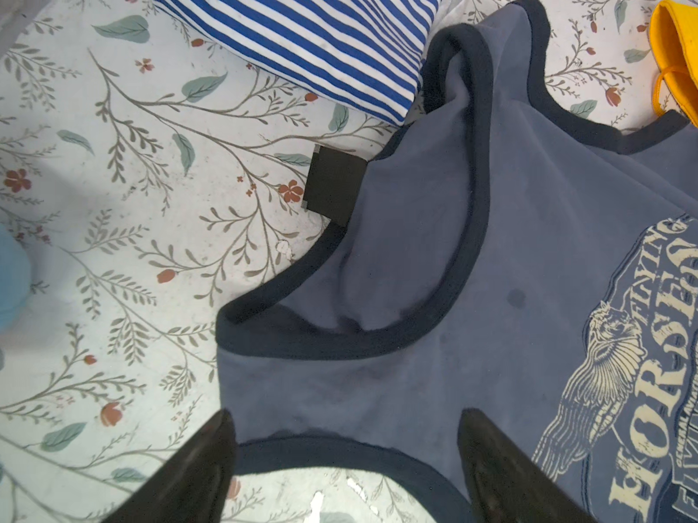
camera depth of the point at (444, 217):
0.21 m.
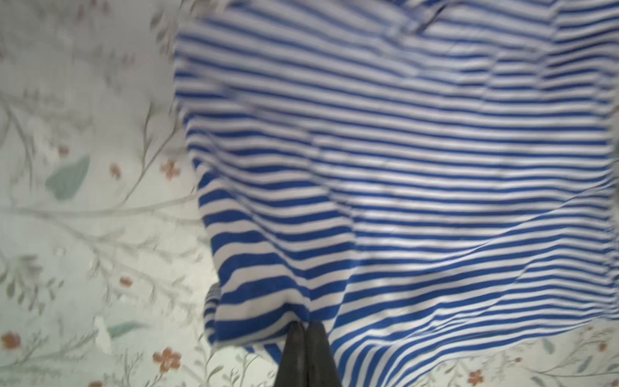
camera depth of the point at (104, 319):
0.18 m.
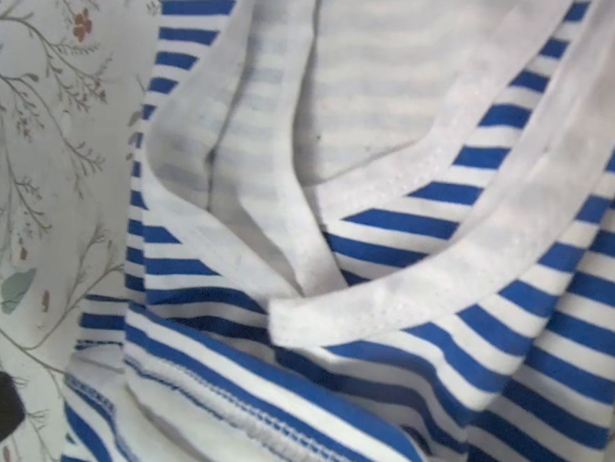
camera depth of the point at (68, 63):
0.27 m.
